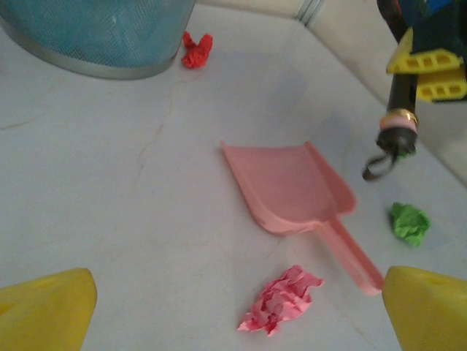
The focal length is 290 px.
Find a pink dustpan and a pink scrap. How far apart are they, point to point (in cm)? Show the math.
Pink dustpan: pixel (294, 193), depth ≈ 33.9 cm
Pink scrap: pixel (284, 299), depth ≈ 23.7 cm
Offset in the image plane ≈ 8.6 cm
Depth offset = 33.9 - 23.7 = 10.2 cm
Straight-line distance = √(offset in the image plane² + depth offset²) = √(8.6² + 10.2²) = 13.3 cm
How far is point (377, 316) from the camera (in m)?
0.282
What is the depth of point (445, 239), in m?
0.405
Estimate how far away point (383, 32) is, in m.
0.646
